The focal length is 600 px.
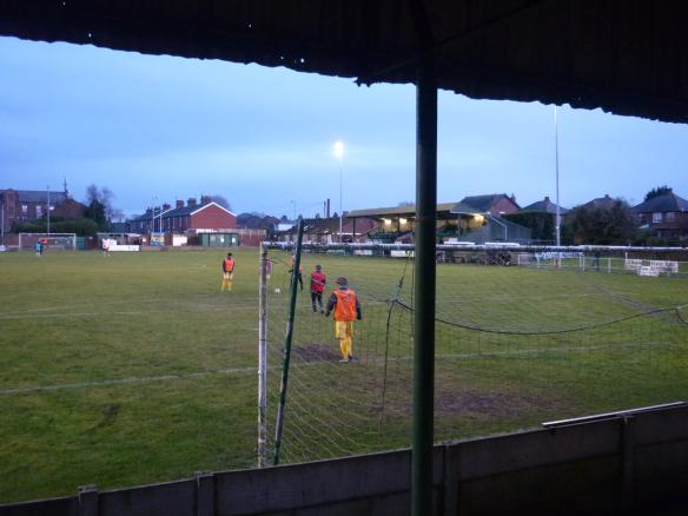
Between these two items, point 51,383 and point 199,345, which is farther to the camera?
point 199,345

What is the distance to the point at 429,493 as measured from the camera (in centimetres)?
220

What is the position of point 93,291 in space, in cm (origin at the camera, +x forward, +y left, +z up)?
(2503, 1048, -141)

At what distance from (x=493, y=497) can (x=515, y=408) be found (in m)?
4.86

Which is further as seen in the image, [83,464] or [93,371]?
[93,371]

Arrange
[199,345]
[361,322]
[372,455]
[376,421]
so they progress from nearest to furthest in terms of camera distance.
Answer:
[372,455] < [376,421] < [199,345] < [361,322]

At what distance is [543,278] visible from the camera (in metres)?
23.3

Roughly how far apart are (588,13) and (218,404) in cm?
710

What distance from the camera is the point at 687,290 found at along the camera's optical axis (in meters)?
25.9

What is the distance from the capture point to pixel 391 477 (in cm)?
419

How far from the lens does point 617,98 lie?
490cm

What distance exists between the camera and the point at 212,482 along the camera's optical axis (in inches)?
149

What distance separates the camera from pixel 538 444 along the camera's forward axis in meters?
4.62

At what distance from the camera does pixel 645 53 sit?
4669mm

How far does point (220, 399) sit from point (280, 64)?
6512mm

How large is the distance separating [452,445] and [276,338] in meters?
9.44

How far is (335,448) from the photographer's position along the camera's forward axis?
7176 mm

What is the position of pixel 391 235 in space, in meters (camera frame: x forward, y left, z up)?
(43.84, -3.50, 1.68)

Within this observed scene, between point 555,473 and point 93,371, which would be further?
point 93,371

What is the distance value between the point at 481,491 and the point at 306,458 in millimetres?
2779

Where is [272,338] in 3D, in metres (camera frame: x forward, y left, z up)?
(13.48, 1.61, -1.82)

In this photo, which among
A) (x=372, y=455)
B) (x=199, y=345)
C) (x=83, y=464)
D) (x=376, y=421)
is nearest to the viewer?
(x=372, y=455)

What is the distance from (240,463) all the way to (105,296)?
18.6 meters
